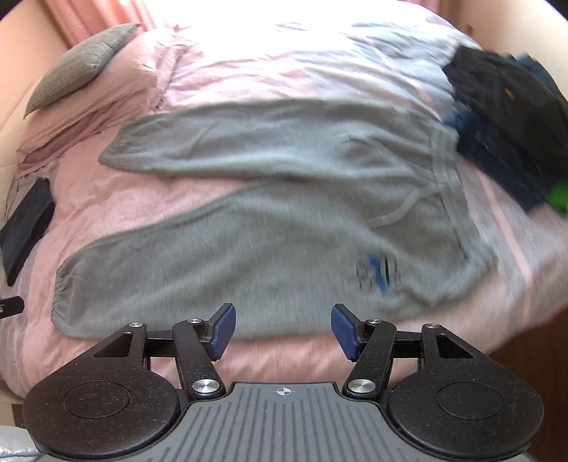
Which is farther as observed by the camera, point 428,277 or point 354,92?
point 354,92

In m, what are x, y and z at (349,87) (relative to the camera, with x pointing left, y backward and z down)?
(-0.166, -0.571, -0.403)

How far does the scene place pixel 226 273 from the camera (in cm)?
40.4

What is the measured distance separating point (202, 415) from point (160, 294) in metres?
0.40

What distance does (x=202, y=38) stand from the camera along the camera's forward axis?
2.669ft

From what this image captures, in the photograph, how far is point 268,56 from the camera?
68.4cm

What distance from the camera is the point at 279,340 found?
0.36m

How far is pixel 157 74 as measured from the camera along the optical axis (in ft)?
1.93

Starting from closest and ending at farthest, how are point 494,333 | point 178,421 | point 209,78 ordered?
point 178,421
point 494,333
point 209,78

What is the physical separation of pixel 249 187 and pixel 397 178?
0.883 feet

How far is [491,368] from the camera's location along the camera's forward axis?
0.05 meters

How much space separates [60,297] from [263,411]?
650 millimetres

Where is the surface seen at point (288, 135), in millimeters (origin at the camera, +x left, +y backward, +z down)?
(-8, -535, -236)

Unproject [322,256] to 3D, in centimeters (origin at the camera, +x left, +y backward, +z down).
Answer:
(-5.8, -40.2, 1.5)

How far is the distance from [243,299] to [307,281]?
99 millimetres

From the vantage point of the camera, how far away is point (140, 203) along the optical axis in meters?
0.52

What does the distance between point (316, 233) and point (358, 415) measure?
0.37 meters

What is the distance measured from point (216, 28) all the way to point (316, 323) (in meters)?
1.22

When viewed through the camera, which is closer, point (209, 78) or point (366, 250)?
point (366, 250)

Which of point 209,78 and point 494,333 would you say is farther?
point 209,78

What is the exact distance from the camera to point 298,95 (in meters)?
0.58

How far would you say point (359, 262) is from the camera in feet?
1.26

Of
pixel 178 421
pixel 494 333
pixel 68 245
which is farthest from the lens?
pixel 68 245
